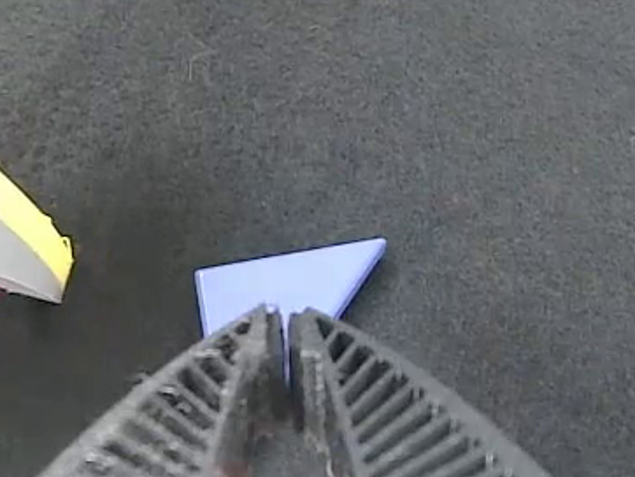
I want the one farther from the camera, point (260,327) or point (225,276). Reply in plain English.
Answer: Out of point (260,327) and point (225,276), the one further from the camera is point (225,276).
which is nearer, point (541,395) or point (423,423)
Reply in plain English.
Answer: Looking at point (541,395) and point (423,423), what sits nearer the lens is point (423,423).
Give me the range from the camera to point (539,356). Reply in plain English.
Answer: In camera coordinates, point (539,356) has a depth of 0.194 metres.
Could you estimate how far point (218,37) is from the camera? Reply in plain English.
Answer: The range from the camera to point (218,37) is 0.230 metres.
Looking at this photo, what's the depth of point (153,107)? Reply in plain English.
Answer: In camera coordinates, point (153,107) has a depth of 0.220 metres.
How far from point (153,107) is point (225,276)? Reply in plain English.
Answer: The 3D distance between point (225,276) and point (153,107) comes to 0.056 metres.
